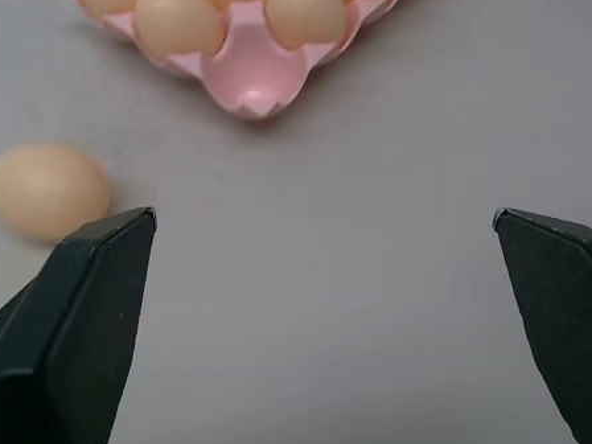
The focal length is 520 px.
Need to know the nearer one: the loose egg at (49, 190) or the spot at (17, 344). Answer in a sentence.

Looking at the loose egg at (49, 190) and the spot at (17, 344), the camera sits closer to the spot at (17, 344).

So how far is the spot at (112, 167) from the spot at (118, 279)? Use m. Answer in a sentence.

Between the spot at (112, 167) and the spot at (118, 279), the distance is 0.165 meters.

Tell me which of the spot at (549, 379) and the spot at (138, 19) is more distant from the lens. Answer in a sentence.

As for the spot at (549, 379) and the spot at (138, 19), the farther away is the spot at (138, 19).

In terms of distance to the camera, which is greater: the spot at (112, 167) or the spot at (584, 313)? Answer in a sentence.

As for the spot at (112, 167) and the spot at (584, 313), the farther away is the spot at (112, 167).

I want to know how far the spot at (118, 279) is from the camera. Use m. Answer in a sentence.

From the lens, the spot at (118, 279) is about 0.079 meters away.

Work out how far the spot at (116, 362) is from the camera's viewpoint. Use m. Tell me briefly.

The spot at (116, 362) is at a depth of 0.078 meters.

